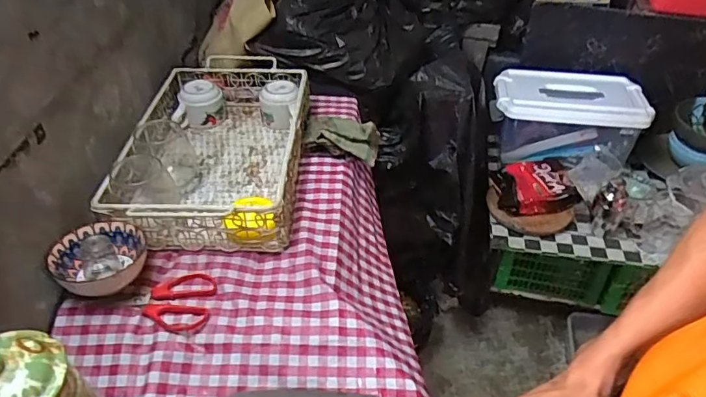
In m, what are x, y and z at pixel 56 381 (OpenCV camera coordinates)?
(-0.225, 0.138, 0.391)

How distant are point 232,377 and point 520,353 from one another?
1044 mm

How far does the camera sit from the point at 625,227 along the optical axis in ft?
3.981

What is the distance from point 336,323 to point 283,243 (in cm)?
13.9

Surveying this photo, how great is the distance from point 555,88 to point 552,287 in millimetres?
540

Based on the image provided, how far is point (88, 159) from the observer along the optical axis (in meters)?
0.684

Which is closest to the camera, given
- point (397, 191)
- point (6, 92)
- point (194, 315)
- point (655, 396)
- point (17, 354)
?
point (655, 396)

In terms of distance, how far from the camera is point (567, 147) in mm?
1359

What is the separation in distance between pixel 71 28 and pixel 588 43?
1.256m

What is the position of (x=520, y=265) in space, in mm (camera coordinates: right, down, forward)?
(442, 178, 1361)

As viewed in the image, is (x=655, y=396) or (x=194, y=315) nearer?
(x=655, y=396)

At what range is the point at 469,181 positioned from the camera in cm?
116.3

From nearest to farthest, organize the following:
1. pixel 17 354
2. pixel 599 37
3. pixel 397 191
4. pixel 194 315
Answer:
pixel 17 354
pixel 194 315
pixel 397 191
pixel 599 37

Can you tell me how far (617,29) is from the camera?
1.343 m

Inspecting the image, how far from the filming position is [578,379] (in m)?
0.407

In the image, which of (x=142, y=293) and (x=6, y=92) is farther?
(x=142, y=293)

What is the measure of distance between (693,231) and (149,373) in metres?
0.553

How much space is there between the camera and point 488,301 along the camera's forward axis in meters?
1.530

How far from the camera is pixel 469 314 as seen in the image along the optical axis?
1521 millimetres

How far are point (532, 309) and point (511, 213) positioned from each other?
43.5 cm

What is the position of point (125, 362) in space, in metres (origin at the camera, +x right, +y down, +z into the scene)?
(-0.260, 0.188, 0.589)

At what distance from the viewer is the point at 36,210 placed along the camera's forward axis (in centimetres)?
58.8

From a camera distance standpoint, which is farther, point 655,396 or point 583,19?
point 583,19
